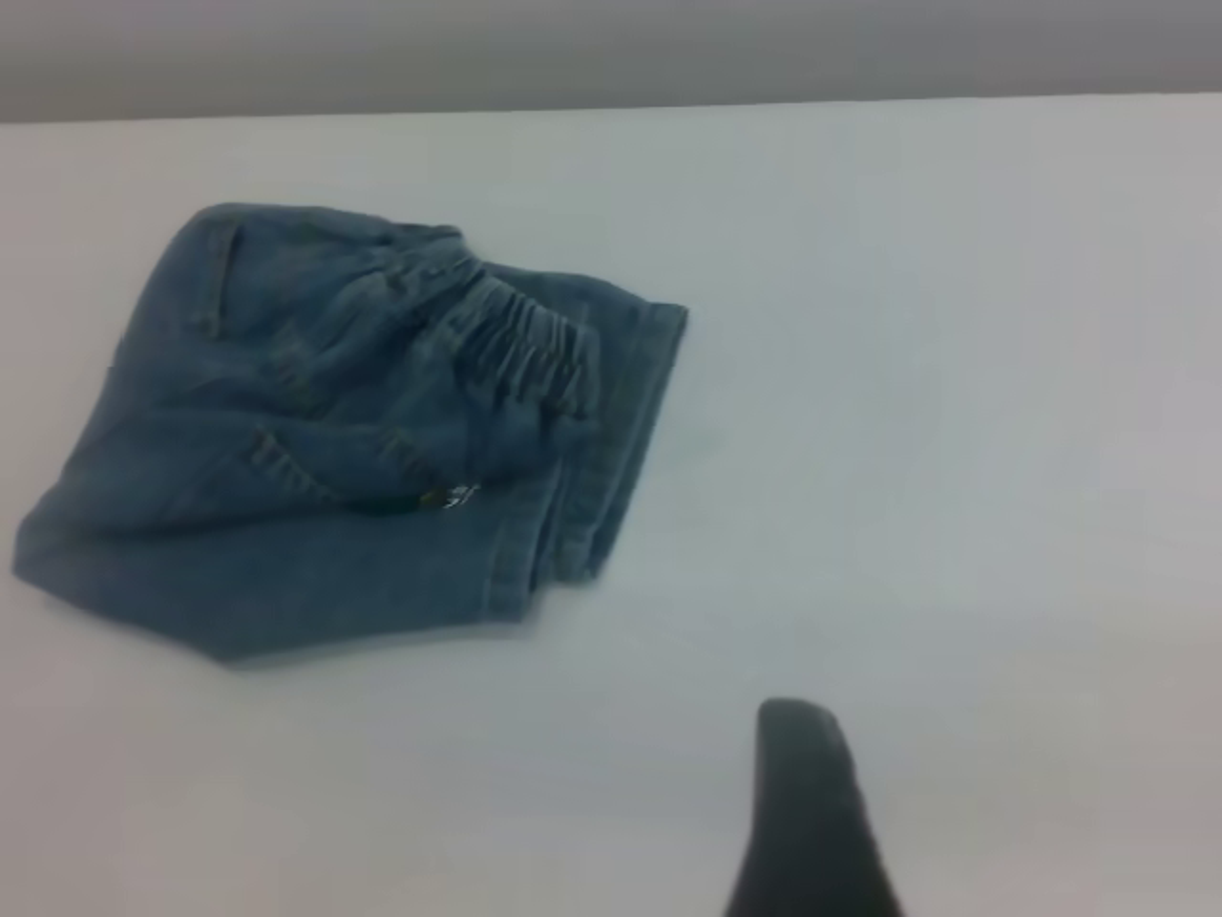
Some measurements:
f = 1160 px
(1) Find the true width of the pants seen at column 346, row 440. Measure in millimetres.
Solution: Approximately 258 millimetres
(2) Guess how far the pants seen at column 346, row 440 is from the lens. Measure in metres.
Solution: Approximately 0.502 metres
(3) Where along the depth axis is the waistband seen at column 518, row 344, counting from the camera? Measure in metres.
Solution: Approximately 0.527 metres
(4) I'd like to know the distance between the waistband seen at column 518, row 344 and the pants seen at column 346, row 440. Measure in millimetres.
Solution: Approximately 88 millimetres
